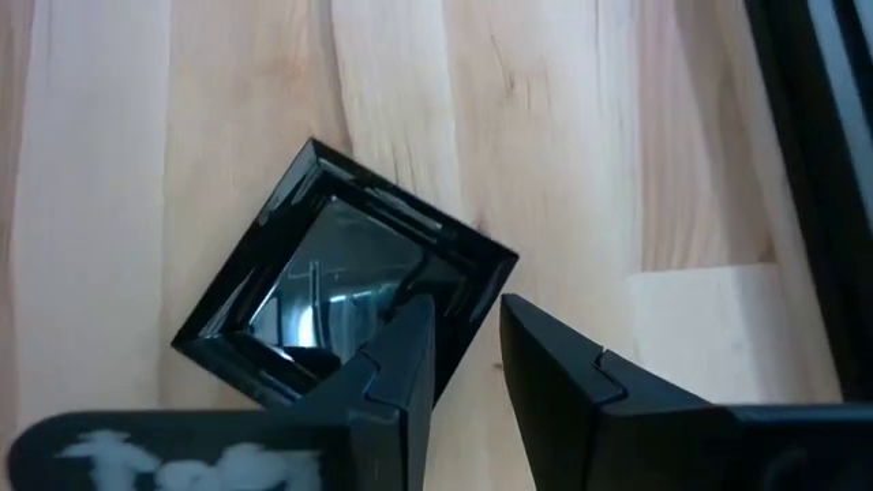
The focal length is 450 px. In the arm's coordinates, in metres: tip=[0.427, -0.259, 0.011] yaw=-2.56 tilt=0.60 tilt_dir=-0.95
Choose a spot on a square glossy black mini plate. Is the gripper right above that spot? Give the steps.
Square glossy black mini plate: at (328, 285)
Spot straight below the gripper: (477, 321)
Offset right in the picture ≈ -0.040 m
Offset up in the picture ≈ 0.011 m
Picture right, in the arm's axes = (cos(yaw), sin(yaw)) = (cos(-2.56), sin(-2.56)) = (-0.836, -0.549)
Picture up, in the arm's axes = (-sin(yaw), cos(yaw)) = (0.549, -0.836)
Move = offset right × picture right + offset up × picture up = -0.040 × (-0.836, -0.549) + 0.011 × (0.549, -0.836) = (0.039, 0.013) m
Target = tip + move = (0.427, -0.259) + (0.039, 0.013) = (0.466, -0.246) m
Distance to move = √(0.039² + 0.013²) = 0.041 m
Lined up (within 0.02 m)? 0.041 ≥ 0.02, so no
